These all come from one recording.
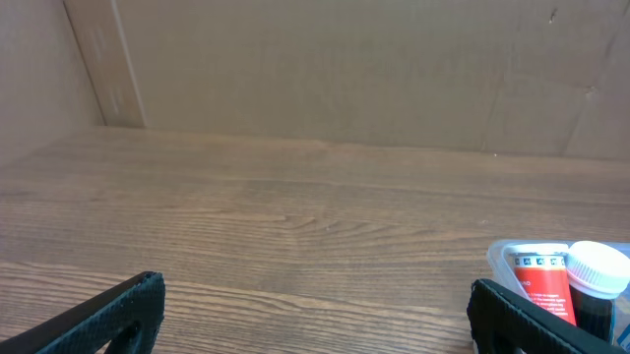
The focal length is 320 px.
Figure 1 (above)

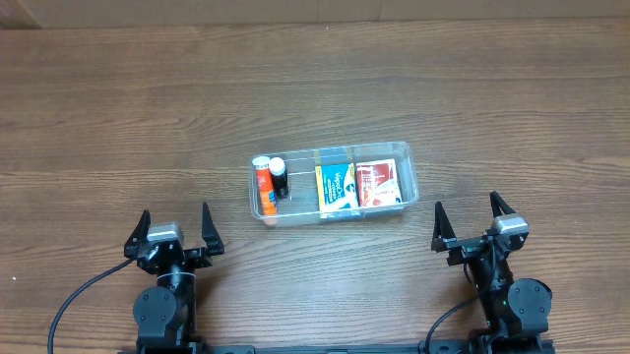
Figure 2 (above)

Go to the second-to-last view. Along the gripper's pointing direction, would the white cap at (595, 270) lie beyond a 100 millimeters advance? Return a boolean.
false

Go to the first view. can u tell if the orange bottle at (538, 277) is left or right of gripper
right

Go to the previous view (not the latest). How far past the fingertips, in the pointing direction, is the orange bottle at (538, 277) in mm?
77 millimeters

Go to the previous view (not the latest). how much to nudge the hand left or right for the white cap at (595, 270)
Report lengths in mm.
right 167 millimeters

